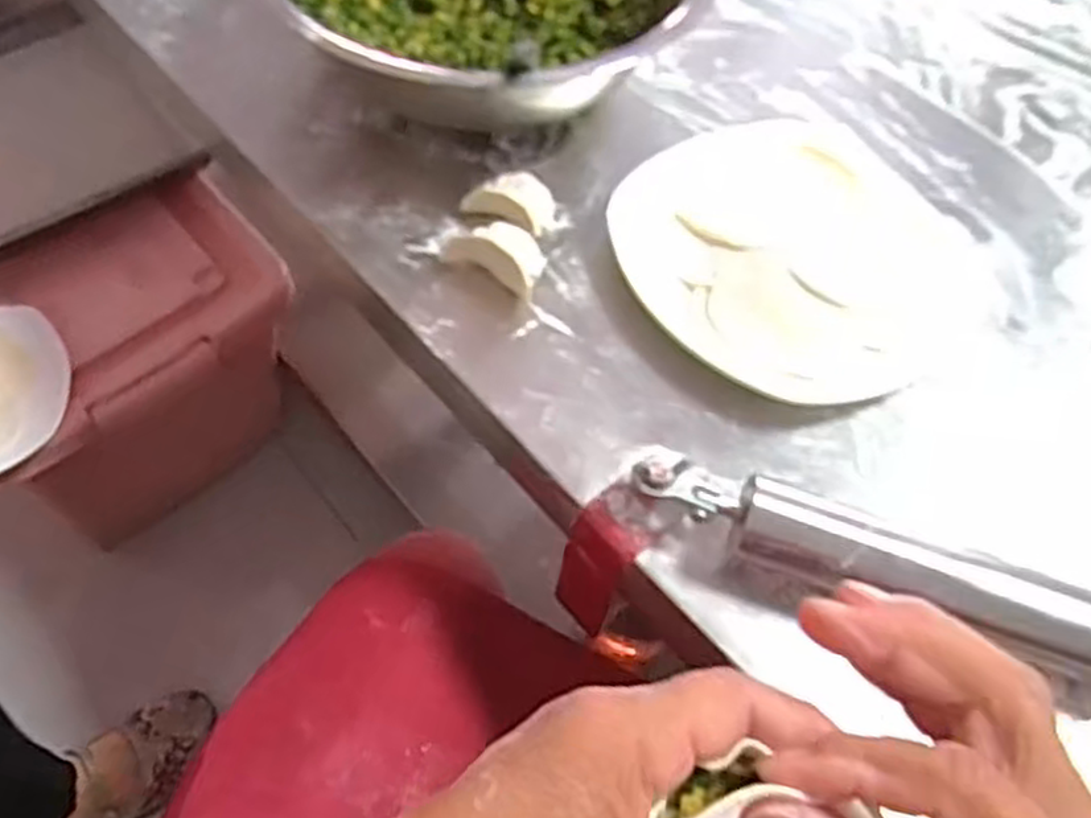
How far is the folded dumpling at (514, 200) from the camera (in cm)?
49.8
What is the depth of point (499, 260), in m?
0.47
